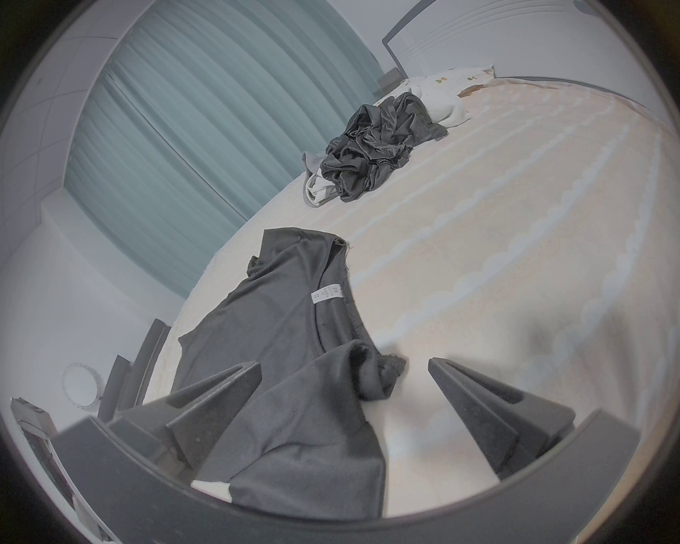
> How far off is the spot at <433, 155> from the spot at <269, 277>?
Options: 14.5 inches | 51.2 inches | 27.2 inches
14.5 inches
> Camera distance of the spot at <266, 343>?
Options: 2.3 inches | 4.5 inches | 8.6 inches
8.6 inches
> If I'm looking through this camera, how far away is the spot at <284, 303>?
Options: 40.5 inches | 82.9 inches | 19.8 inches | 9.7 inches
9.7 inches
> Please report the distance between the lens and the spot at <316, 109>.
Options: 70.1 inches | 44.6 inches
44.6 inches
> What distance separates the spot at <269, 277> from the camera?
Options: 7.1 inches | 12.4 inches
12.4 inches
